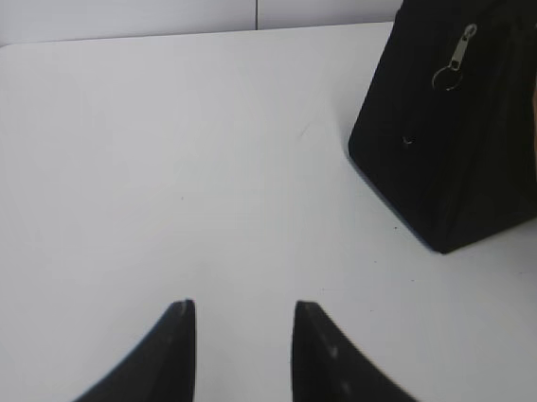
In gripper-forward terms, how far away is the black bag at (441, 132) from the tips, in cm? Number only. 27.2
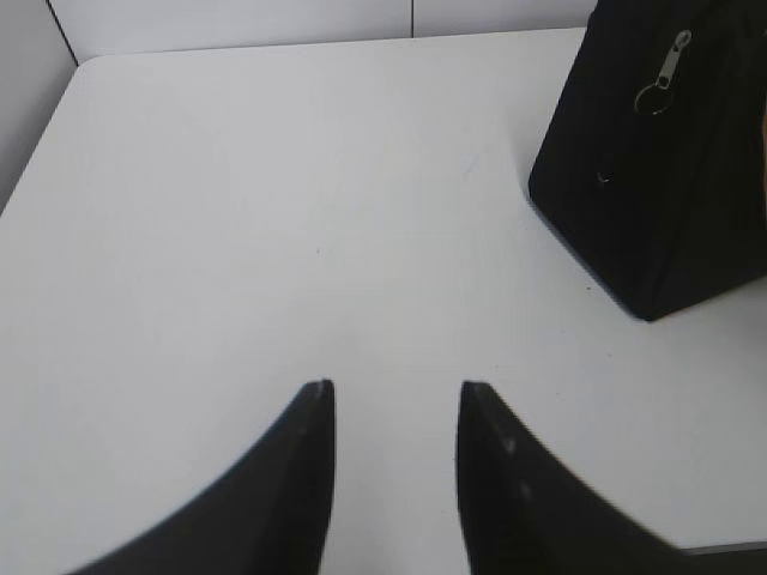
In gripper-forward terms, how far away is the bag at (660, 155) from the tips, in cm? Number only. 26.3
